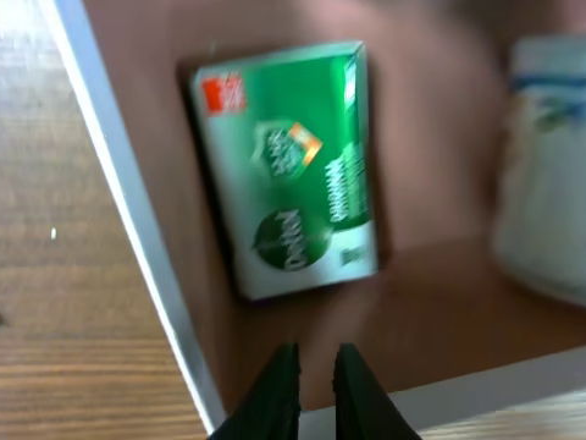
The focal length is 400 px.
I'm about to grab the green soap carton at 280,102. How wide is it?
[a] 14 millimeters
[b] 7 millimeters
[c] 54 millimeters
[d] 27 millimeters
c
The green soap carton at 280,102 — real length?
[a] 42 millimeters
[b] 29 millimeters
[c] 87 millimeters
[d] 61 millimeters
c
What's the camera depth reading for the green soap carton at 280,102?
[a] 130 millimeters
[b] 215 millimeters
a
